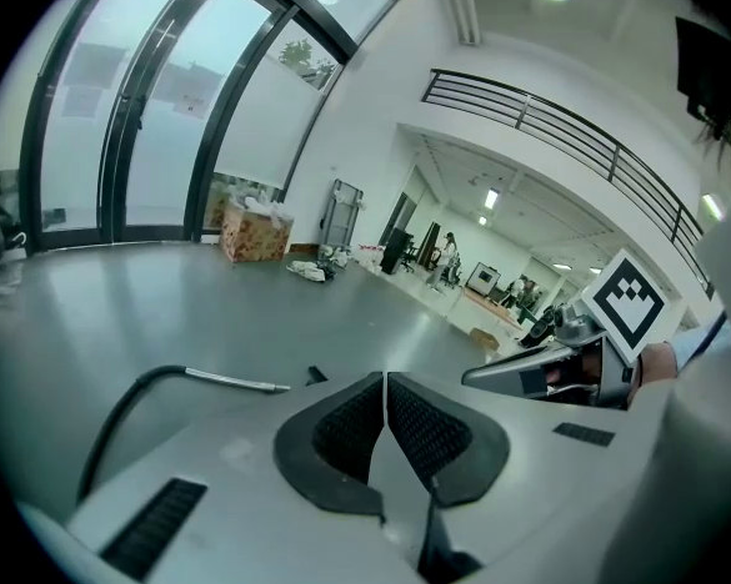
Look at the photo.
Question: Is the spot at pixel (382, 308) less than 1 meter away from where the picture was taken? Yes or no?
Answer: no

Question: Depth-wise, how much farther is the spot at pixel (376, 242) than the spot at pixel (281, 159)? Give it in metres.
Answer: 2.35 meters

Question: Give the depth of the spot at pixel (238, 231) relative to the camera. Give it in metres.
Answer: 1.48 meters

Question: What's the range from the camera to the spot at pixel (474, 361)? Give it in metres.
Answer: 1.80 meters

